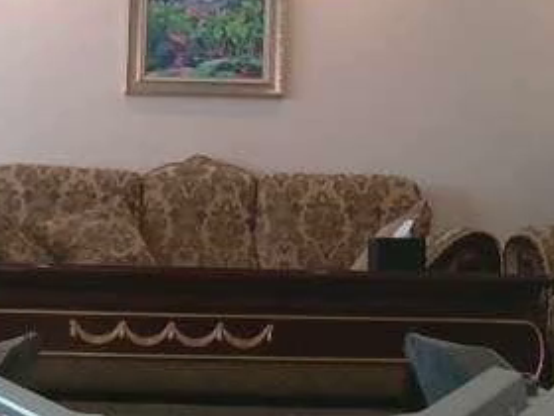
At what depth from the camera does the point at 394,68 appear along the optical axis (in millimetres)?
4045

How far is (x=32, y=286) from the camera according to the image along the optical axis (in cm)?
171.2

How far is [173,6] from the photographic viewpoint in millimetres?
3937

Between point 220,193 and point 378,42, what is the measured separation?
1.193 metres

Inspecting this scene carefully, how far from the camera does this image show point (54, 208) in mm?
3471

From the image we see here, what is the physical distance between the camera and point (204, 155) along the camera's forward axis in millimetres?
3904

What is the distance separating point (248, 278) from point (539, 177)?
8.901ft

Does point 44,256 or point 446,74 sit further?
point 446,74

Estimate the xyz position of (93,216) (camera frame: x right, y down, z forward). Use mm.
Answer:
(-811, 39, 3372)

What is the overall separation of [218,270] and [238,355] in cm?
19.8

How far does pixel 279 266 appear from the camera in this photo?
3.518 m

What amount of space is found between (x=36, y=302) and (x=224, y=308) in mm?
427

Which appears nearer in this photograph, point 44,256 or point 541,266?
point 541,266

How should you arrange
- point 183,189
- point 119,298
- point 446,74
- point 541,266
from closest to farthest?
point 119,298
point 541,266
point 183,189
point 446,74

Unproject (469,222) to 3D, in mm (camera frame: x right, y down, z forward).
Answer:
(913, 67, 3847)

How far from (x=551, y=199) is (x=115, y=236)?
7.229 feet

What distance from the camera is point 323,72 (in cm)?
400.5

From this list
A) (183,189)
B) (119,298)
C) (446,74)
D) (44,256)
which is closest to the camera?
(119,298)

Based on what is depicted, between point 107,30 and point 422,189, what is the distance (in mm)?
1795

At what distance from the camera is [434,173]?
4020mm

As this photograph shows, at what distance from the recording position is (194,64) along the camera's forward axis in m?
3.932

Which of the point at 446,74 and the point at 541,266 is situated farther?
the point at 446,74

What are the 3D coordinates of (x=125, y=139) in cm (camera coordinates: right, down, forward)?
(-76.9, -34.7, 386.8)
